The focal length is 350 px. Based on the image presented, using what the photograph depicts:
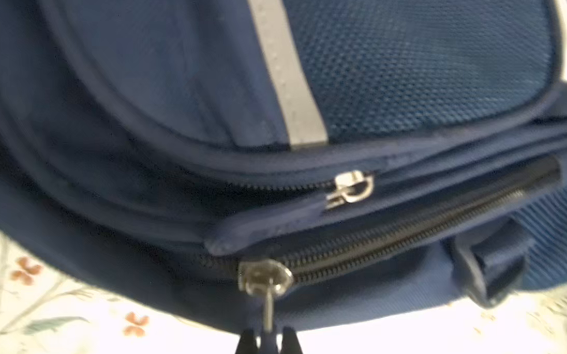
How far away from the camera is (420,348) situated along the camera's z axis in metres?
0.238

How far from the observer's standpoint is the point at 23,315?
17.9 cm

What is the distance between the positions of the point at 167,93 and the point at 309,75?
3.4 centimetres

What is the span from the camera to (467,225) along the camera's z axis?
0.115 m

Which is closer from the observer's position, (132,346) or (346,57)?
(346,57)

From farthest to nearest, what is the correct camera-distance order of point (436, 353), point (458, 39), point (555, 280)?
point (436, 353) > point (555, 280) > point (458, 39)

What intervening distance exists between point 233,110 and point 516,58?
9.6 cm

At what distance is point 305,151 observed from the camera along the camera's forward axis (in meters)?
0.081

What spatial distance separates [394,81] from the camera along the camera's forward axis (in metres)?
0.091

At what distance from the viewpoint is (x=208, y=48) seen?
77 millimetres

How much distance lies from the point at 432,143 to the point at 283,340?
5.9 cm

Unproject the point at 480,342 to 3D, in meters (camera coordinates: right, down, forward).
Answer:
(0.131, 0.102, 0.249)

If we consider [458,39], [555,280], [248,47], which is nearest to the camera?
[248,47]

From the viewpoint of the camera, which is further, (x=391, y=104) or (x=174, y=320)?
(x=174, y=320)

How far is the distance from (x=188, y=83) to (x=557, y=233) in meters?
0.173

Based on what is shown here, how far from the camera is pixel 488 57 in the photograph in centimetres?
11.0

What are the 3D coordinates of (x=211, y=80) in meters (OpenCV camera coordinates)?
(-0.017, -0.021, 0.078)

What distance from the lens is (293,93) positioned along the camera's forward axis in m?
0.081

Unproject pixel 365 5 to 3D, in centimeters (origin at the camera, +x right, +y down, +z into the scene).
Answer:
(2.2, -4.3, 9.2)

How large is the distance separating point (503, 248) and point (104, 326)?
193mm

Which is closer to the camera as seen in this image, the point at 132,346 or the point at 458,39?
the point at 458,39

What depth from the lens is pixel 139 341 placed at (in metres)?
0.194

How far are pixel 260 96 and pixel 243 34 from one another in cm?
1.4
